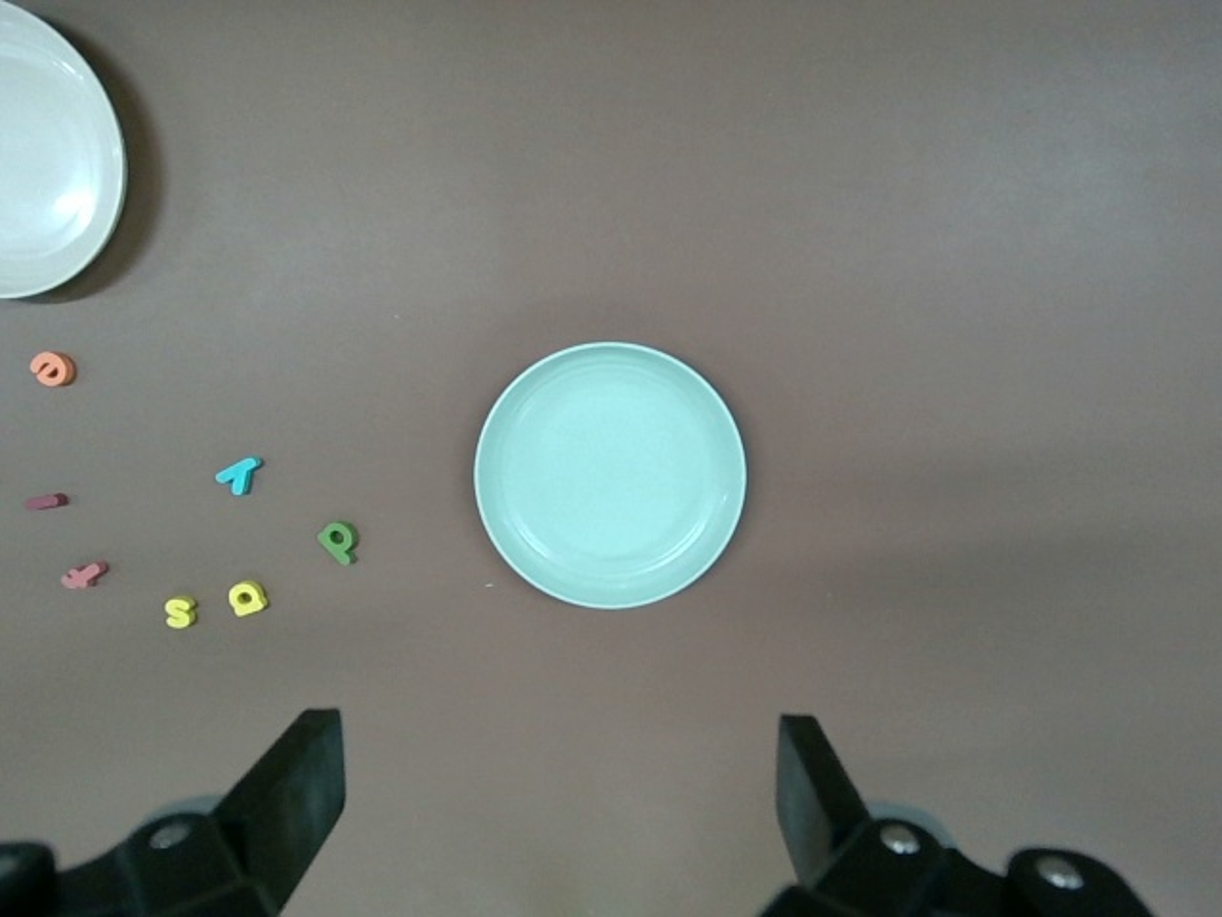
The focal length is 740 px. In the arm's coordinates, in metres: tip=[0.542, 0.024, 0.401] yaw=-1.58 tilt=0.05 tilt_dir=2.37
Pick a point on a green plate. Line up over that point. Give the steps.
Green plate: pixel (611, 474)
Going straight down, the gripper lands at: (614, 460)
Gap right in the picture ≈ -0.002 m
Gap up in the picture ≈ -0.011 m
Picture right, in the arm's axes = (cos(yaw), sin(yaw)) = (cos(-1.58), sin(-1.58)) = (-0.009, -1.000)
Picture up, in the arm's axes = (-sin(yaw), cos(yaw)) = (1.000, -0.009)
Move = gap right * picture right + gap up * picture up = -0.002 * (-0.009, -1.000) + (-0.011) * (1.000, -0.009) = (-0.011, 0.002) m
Target = tip + move = (0.542, 0.024) + (-0.011, 0.002) = (0.531, 0.026) m
Length of the move = sqrt((-0.011)^2 + 0.002^2) = 0.011 m
Already lined up (within 0.02 m)? 0.011 < 0.02, so yes
